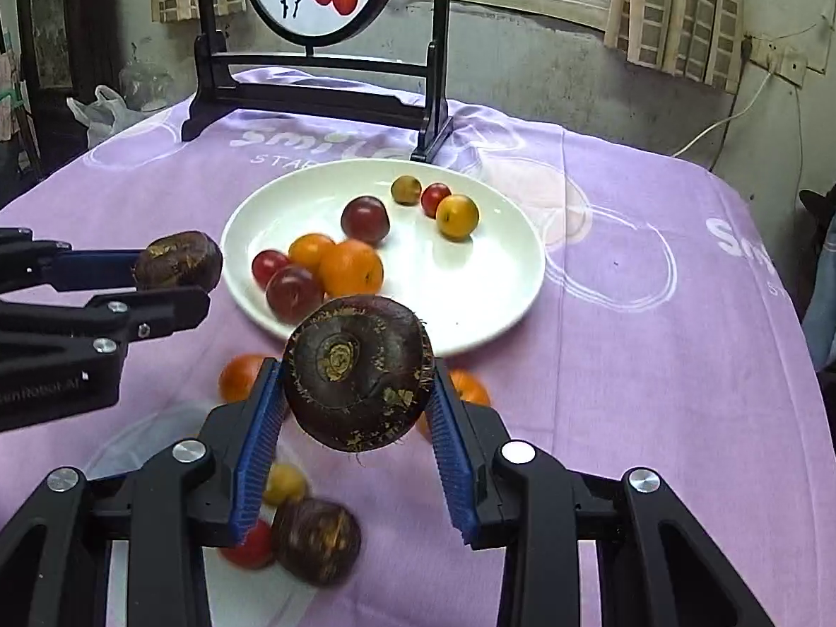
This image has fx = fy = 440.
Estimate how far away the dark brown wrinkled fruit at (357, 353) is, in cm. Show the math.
True size ≈ 4.0 cm
Edges: (357, 295), (357, 452)
Size in the image = 452 − 295 = 157 px
Depth = focal length × true size / size in the image = 440 × 4.0 / 157 = 11.2 cm
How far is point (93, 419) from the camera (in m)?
0.240
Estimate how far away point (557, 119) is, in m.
1.006
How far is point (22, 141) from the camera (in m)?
1.487
